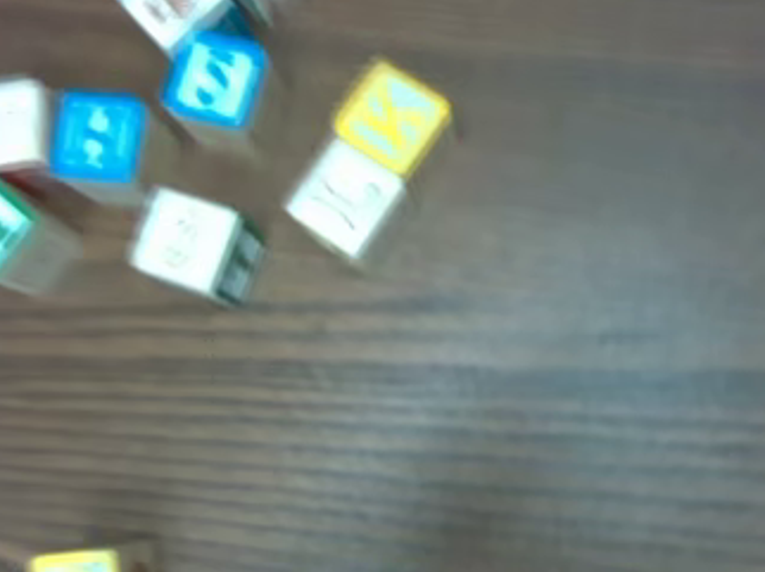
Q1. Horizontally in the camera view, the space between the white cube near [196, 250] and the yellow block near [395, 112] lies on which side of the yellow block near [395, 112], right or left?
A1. left

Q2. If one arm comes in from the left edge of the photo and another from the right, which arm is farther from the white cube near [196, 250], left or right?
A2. right

